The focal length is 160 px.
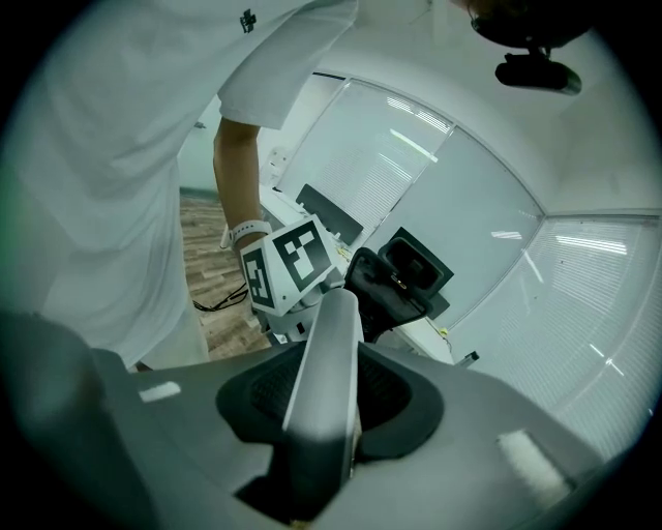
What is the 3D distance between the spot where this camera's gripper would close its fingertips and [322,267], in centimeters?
7.1

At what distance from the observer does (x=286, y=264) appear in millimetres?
127

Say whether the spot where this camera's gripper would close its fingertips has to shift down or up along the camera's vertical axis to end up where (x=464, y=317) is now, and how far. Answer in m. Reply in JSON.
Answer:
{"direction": "down", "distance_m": 0.447}

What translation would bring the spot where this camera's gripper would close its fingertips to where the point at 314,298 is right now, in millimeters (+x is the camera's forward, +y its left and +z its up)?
(55, 8, 19)

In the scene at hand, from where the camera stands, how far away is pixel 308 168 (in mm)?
1586

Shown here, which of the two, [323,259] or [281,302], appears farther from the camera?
[323,259]

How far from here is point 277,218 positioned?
1.101 meters

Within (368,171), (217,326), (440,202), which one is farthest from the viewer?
(368,171)

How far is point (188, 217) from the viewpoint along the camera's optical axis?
150.4cm

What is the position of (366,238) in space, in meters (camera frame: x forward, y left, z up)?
(1.508, -0.366, 0.270)

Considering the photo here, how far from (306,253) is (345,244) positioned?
144.9 centimetres

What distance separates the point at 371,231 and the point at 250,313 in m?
1.336

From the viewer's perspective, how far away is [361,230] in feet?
4.903

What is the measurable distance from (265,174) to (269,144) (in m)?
0.442

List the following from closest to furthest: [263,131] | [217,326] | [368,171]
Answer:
[217,326] < [368,171] < [263,131]

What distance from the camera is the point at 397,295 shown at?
0.764 metres

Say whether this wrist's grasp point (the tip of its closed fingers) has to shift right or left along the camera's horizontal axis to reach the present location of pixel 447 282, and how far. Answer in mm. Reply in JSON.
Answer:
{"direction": "right", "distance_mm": 1013}

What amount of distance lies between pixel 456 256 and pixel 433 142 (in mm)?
1092

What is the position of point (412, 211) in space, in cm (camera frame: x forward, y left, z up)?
(130.0, -75.8, 49.9)

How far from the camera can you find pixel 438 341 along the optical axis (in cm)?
107.9

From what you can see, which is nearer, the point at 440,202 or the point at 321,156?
the point at 440,202

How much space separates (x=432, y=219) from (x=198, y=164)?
292.0cm

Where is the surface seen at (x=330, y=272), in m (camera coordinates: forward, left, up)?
(0.167, -0.001, -0.007)

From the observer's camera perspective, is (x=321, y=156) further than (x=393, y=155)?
Yes

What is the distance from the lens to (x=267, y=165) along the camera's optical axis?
71.33 inches

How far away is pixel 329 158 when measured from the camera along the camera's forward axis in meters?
1.487

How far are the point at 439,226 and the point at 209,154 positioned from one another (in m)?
2.919
